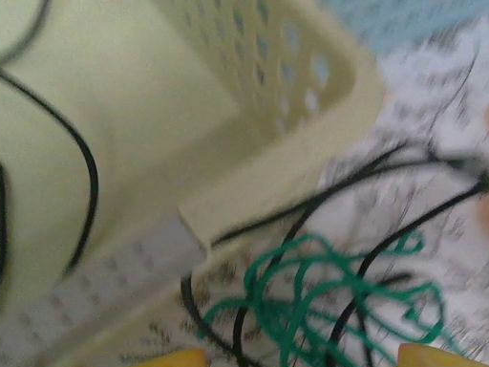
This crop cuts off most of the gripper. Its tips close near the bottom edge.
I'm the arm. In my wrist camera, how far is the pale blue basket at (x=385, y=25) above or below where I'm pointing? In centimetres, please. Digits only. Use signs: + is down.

-8.2

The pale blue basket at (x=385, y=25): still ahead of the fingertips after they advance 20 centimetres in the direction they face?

no

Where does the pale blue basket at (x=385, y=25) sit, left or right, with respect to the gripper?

right

